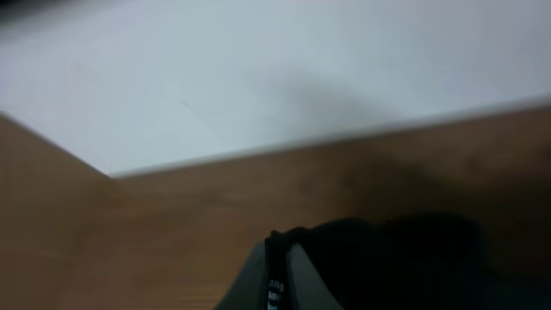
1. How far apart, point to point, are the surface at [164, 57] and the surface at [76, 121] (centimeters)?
27.7 centimeters
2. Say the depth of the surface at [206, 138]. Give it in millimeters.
594 millimeters
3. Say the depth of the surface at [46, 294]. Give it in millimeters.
565 millimeters
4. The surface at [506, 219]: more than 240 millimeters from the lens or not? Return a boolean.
True
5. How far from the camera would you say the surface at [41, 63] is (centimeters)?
43.5 centimeters
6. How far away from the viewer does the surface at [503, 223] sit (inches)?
15.6 inches
